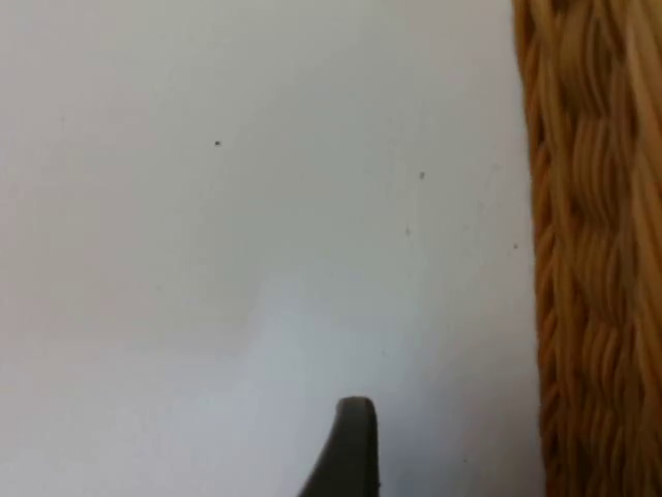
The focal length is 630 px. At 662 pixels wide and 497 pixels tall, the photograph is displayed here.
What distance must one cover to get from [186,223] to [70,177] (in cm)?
2.5

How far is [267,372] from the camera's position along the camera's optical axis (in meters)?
0.16

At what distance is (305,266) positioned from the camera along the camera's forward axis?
6.18 inches

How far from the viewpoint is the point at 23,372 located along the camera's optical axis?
13.4 centimetres

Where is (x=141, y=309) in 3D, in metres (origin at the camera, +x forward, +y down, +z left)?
(0.142, 0.011, 0.043)

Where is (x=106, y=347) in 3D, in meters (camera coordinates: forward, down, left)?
(0.140, 0.019, 0.050)

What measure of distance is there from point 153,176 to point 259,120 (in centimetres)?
2.7

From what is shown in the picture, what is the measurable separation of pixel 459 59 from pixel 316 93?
0.04 metres

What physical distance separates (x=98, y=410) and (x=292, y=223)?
61 millimetres

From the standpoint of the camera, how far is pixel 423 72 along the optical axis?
0.16 meters

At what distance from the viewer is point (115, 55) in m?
0.13

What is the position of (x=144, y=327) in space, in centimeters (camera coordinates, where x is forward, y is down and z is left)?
(14.3, 1.5, 4.3)

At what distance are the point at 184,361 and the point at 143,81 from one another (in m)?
0.06

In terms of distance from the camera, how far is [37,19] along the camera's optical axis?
0.12m

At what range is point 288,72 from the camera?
0.478ft

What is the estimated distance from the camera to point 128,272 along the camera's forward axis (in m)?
0.14

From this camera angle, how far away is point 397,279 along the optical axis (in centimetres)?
16.6
